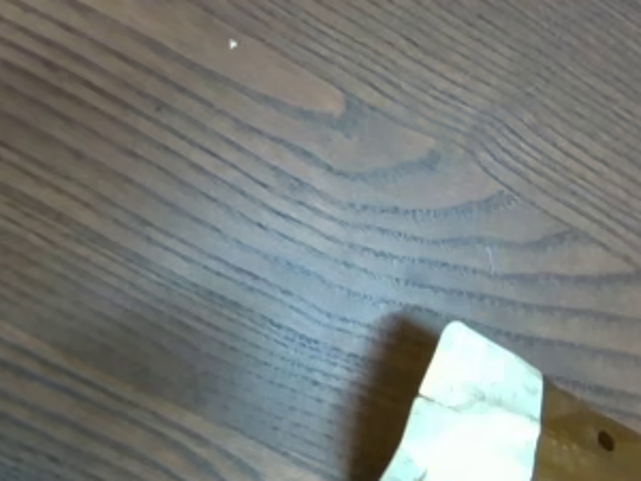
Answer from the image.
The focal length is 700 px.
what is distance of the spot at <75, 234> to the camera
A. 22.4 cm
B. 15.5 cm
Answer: A. 22.4 cm
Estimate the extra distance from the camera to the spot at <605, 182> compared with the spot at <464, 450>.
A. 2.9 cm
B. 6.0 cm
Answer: B. 6.0 cm
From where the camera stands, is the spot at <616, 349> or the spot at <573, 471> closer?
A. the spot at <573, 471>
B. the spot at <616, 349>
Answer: A. the spot at <573, 471>
